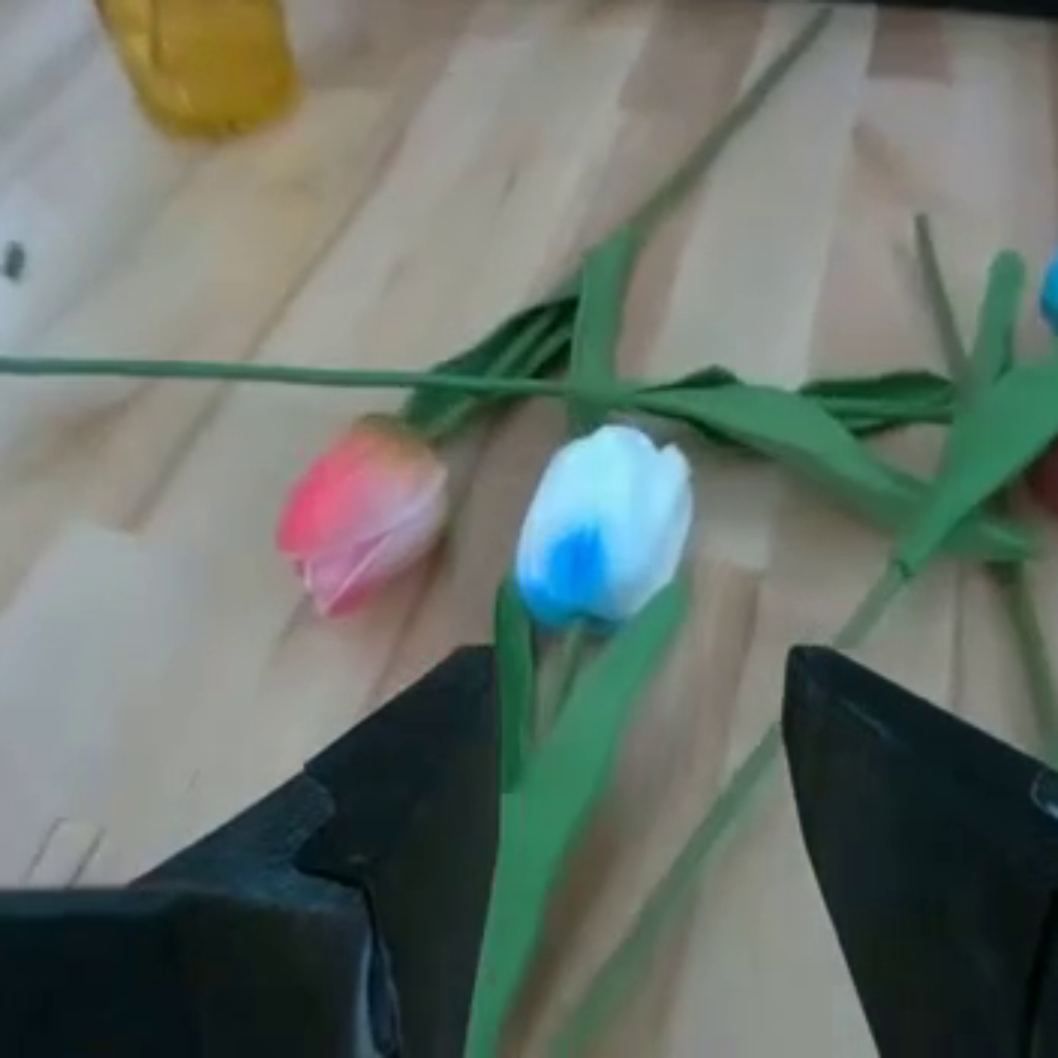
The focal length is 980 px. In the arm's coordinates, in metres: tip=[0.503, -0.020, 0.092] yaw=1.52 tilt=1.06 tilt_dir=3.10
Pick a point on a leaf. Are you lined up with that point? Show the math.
Leaf: pixel (554, 801)
Spot straight below the gripper: (620, 960)
Error right in the picture ≈ -0.012 m
Error up in the picture ≈ 0.022 m
Picture right, in the arm's axes = (cos(yaw), sin(yaw)) = (cos(1.52), sin(1.52)) = (0.051, 0.999)
Picture up, in the arm's axes = (-sin(yaw), cos(yaw)) = (-0.999, 0.051)
Move = error right · picture right + error up · picture up = -0.012 · (0.051, 0.999) + 0.022 · (-0.999, 0.051) = (-0.023, -0.011) m
Target = tip + move = (0.503, -0.020) + (-0.023, -0.011) = (0.480, -0.031) m
Length of the move = √((-0.023)² + (-0.011)²) = 0.025 m
Lined up (within 0.02 m)? 0.025 ≥ 0.02, so no
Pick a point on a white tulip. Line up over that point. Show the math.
White tulip: pixel (608, 521)
Spot straight below the gripper: (620, 960)
Error right in the picture ≈ -0.001 m
Error up in the picture ≈ 0.077 m
Picture right, in the arm's axes = (cos(yaw), sin(yaw)) = (cos(1.52), sin(1.52)) = (0.051, 0.999)
Picture up, in the arm's axes = (-sin(yaw), cos(yaw)) = (-0.999, 0.051)
Move = error right · picture right + error up · picture up = -0.001 · (0.051, 0.999) + 0.077 · (-0.999, 0.051) = (-0.077, 0.003) m
Target = tip + move = (0.503, -0.020) + (-0.077, 0.003) = (0.426, -0.017) m
Length of the move = √((-0.077)² + 0.003²) = 0.077 m
Lined up to begin with (within 0.02 m)? 0.077 ≥ 0.02, so no
